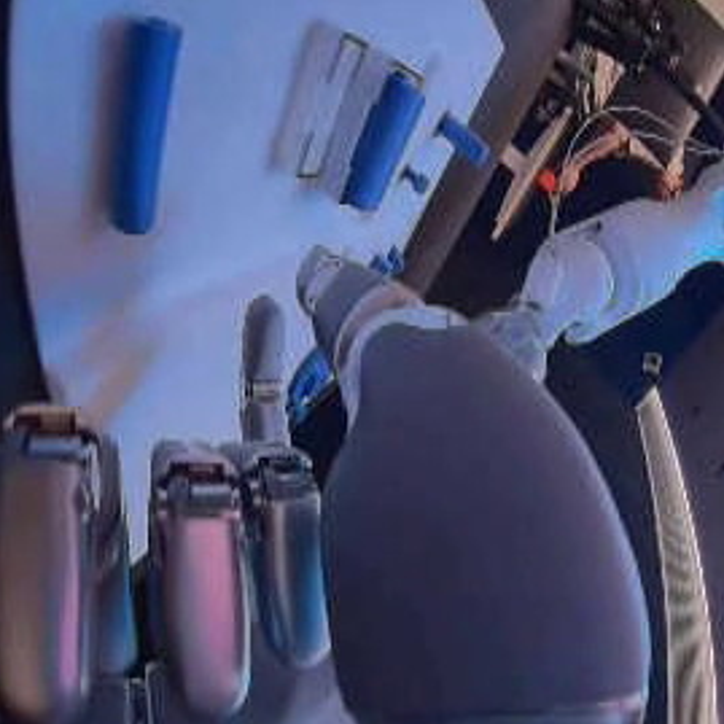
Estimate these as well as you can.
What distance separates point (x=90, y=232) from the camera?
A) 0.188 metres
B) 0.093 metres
B) 0.093 metres
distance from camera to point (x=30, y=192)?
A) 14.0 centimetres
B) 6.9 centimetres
B) 6.9 centimetres
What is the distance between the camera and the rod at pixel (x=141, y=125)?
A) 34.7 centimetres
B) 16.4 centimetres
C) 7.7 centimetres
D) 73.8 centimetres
C) 7.7 centimetres
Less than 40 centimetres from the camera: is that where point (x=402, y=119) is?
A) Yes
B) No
A) Yes
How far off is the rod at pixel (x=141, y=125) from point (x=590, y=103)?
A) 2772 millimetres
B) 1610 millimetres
B) 1610 millimetres
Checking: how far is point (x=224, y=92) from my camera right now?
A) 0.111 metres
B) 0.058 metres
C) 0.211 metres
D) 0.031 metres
A) 0.111 metres
